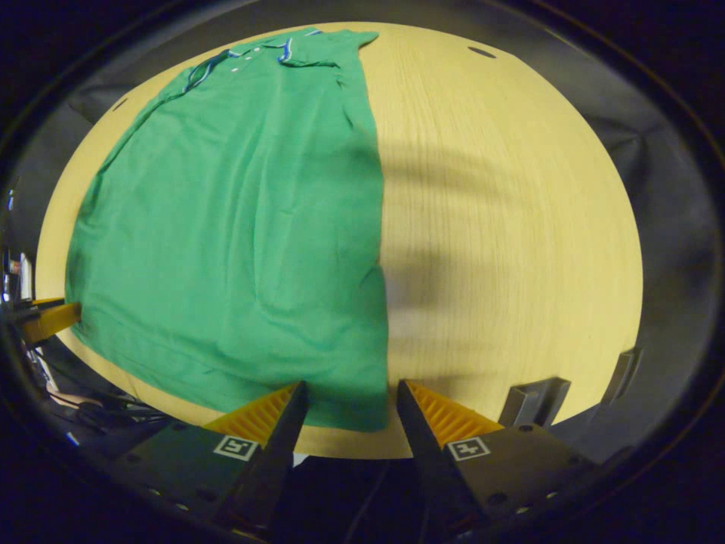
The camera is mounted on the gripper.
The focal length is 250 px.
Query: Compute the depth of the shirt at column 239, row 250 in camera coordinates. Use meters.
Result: 0.138m
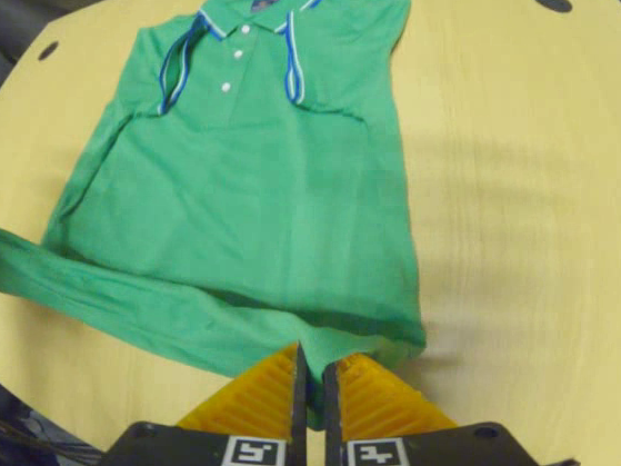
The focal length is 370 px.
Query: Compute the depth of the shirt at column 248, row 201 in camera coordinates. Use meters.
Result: 0.277m
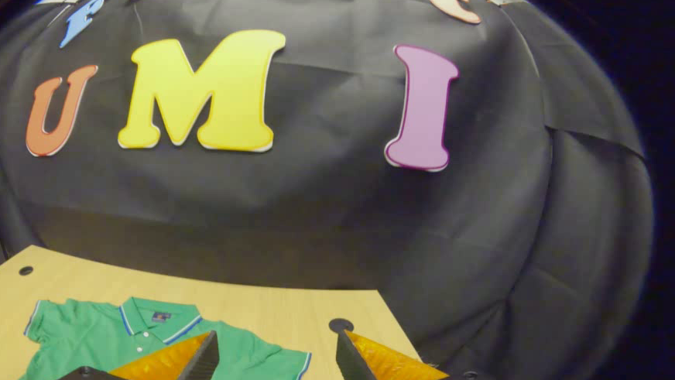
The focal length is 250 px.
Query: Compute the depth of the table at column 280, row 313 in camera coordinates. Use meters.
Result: 0.459m
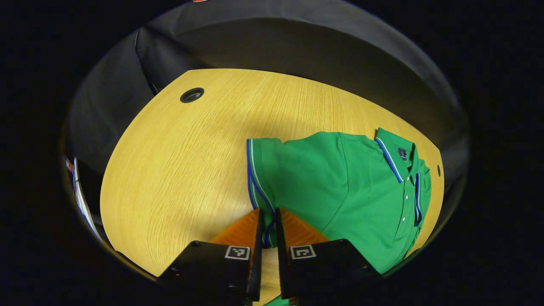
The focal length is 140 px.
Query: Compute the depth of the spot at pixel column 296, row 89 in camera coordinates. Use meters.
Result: 0.233m
